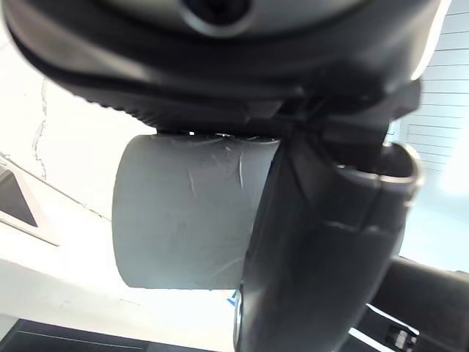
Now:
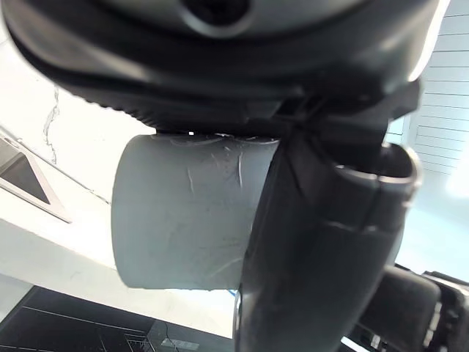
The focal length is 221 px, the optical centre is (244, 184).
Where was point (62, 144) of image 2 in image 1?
[52, 158]
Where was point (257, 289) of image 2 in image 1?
on the gripper
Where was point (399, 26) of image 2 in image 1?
on the gripper
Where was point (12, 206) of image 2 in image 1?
out of view
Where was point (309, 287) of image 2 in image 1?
on the gripper
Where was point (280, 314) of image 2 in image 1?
on the gripper
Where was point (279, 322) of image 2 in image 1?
on the gripper
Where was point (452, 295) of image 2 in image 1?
out of view
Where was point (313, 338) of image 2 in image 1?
on the gripper
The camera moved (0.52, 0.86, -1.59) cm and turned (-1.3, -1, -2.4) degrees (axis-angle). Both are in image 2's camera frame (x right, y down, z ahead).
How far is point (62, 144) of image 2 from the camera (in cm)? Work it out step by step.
In image 1: (52, 158)
Lens distortion: small
Corrected for the turn = (52, 158) rotated by (1.3, 1, 2.4) degrees = (59, 145)
Parallax in x = 59 - 62 = -3 px, too small to triangulate
Depth by eye ≈ 66.2 cm
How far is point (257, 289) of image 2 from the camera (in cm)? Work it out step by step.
In image 1: it moves with the camera, so can't triangulate
Depth by eye ≈ 7.0 cm
